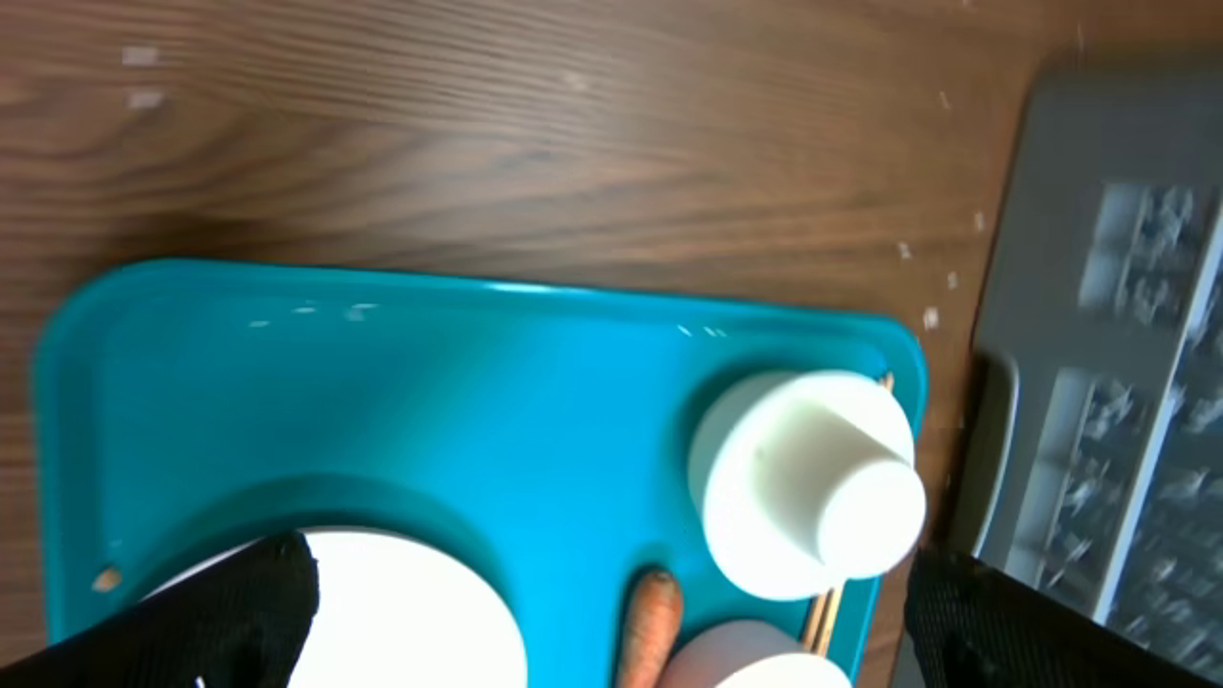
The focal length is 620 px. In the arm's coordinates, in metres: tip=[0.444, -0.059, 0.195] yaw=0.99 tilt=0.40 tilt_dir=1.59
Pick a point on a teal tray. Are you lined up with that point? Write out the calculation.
Teal tray: at (461, 411)
Going straight down, the gripper lands at: (464, 322)
Offset right in the picture ≈ -0.003 m
Offset up in the picture ≈ -0.041 m
Picture right, in the arm's axes = (cos(yaw), sin(yaw)) = (cos(0.99), sin(0.99)) = (0.549, 0.836)
Picture up, in the arm's axes = (-sin(yaw), cos(yaw)) = (-0.836, 0.549)
Move = offset right × picture right + offset up × picture up = -0.003 × (0.549, 0.836) + (-0.041) × (-0.836, 0.549) = (0.033, -0.025) m
New position = tip + move = (0.444, -0.059) + (0.033, -0.025) = (0.477, -0.084) m
Length of the move = √(0.033² + (-0.025)²) = 0.041 m
Lined up (within 0.02 m)? 0.041 ≥ 0.02, so no
